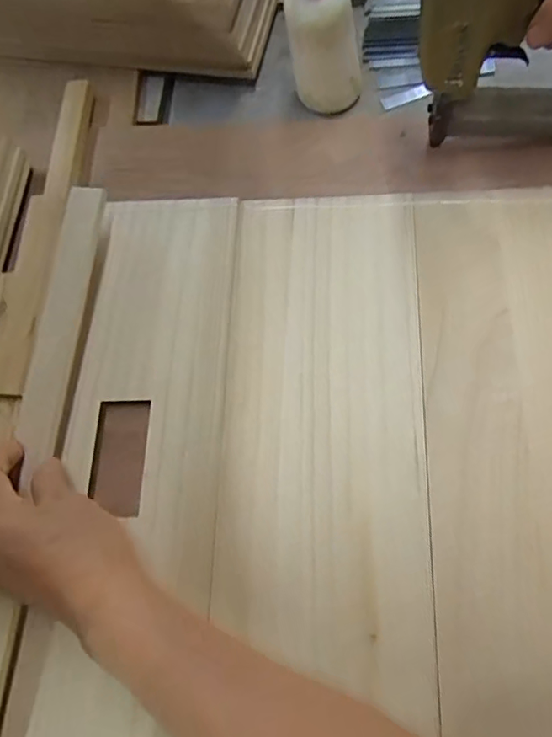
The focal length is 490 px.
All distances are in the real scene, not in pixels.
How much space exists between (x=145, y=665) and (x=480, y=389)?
0.28m

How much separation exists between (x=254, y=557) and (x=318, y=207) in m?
0.29

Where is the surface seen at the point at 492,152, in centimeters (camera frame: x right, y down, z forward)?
(19.9, -19.4, 43.1)

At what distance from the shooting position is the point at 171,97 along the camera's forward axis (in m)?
0.55

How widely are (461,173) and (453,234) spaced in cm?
6.5

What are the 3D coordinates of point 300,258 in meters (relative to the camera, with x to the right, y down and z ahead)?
(0.026, -0.092, 0.434)

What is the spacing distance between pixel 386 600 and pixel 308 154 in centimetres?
39.2

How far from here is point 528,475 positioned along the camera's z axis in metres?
0.32

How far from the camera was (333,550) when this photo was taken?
33.5cm

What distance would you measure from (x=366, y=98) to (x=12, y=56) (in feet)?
1.22

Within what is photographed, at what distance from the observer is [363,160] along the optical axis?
1.512 ft

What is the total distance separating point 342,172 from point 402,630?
384 mm

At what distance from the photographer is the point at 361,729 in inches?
8.31

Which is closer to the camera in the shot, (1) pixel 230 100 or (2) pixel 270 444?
(2) pixel 270 444

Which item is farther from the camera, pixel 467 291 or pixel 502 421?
pixel 467 291

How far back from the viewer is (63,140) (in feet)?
1.67

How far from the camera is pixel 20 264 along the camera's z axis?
467mm

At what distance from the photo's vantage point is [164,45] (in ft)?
1.68

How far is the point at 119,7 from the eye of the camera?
488 mm

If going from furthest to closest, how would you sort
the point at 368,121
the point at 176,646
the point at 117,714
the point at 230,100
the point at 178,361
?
1. the point at 230,100
2. the point at 368,121
3. the point at 178,361
4. the point at 117,714
5. the point at 176,646

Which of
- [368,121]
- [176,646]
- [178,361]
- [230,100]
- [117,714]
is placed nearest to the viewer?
[176,646]

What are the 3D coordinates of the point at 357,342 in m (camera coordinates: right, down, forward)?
(0.069, -0.019, 0.395)

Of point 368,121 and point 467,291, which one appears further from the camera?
point 368,121
